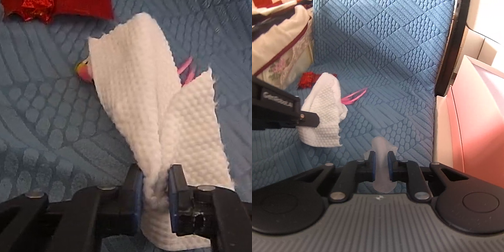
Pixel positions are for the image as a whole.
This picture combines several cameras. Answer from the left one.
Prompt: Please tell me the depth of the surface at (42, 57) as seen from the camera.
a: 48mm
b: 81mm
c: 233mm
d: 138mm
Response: c: 233mm

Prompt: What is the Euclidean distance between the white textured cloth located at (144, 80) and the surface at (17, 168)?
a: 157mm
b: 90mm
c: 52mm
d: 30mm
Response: b: 90mm

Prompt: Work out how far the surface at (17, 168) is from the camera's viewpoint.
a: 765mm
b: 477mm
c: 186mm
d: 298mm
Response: c: 186mm

